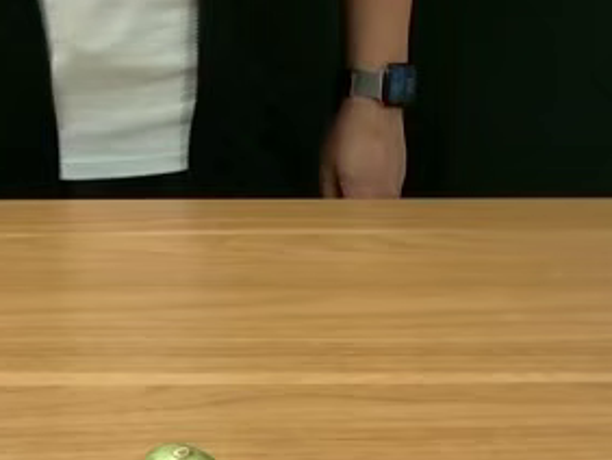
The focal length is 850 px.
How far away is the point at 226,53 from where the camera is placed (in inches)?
26.15

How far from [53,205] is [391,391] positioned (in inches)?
12.61

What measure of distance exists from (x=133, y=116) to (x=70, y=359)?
0.287 metres

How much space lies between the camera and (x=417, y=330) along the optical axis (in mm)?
483

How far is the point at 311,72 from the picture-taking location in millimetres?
694

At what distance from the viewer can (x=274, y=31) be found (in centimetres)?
66.7

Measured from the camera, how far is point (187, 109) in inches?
26.83

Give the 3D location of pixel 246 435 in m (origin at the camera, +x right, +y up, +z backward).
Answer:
(-0.028, -0.096, -0.393)

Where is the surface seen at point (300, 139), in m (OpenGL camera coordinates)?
(-0.006, 0.076, -0.712)

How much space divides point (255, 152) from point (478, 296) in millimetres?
256

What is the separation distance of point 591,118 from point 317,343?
60.5cm

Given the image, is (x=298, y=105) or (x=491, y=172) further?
(x=491, y=172)

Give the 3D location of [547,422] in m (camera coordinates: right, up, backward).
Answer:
(0.113, -0.091, -0.414)

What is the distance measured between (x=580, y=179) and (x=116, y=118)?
560mm

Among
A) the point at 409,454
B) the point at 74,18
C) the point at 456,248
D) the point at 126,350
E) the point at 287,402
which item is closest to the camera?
the point at 409,454

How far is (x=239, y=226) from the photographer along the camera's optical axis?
59.9 centimetres

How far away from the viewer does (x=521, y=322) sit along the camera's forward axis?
0.498 m

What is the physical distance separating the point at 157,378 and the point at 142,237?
0.169 meters

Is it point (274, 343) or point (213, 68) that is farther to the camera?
point (213, 68)

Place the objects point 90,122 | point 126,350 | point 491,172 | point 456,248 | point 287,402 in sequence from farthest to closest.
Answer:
point 491,172, point 90,122, point 456,248, point 126,350, point 287,402

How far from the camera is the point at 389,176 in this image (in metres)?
0.730

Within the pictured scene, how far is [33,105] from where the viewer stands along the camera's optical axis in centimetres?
65.5
